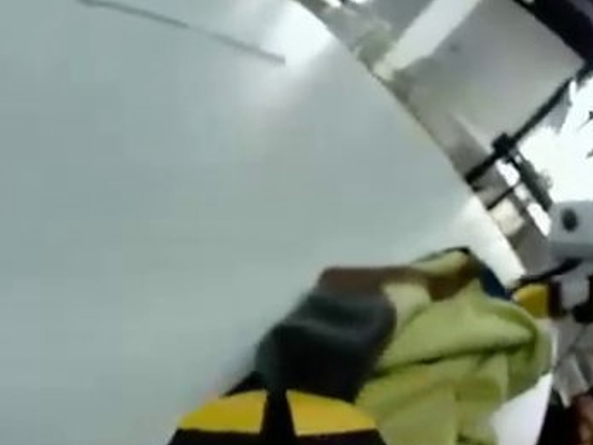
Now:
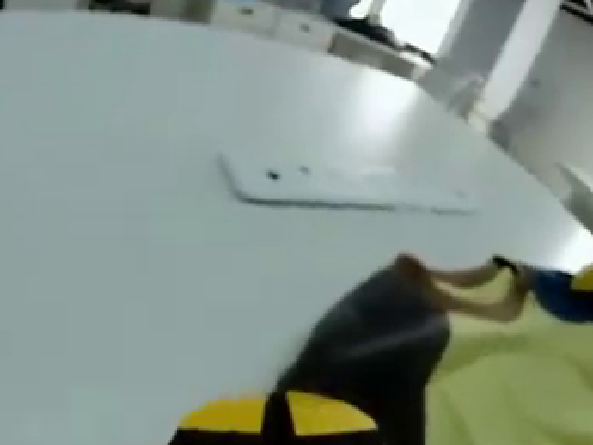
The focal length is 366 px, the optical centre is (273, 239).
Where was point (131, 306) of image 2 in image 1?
[4, 17]
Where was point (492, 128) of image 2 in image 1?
[395, 77]
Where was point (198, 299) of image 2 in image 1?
[36, 20]
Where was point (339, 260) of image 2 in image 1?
[124, 27]
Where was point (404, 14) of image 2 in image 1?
out of view
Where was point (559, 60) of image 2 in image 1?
[482, 34]
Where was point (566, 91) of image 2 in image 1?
[482, 62]
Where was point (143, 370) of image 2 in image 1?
out of view
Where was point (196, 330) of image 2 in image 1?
[29, 27]
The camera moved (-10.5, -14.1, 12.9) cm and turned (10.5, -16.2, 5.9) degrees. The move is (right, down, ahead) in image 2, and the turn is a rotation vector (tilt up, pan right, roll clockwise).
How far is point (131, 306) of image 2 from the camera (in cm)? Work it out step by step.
Same point in image 1: (4, 17)
Lens distortion: too large to triangulate
Estimated depth ≈ 13.9 cm
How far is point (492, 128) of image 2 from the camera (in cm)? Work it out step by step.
Same point in image 1: (395, 77)
Lens distortion: too large to triangulate
Estimated depth ≈ 317.2 cm
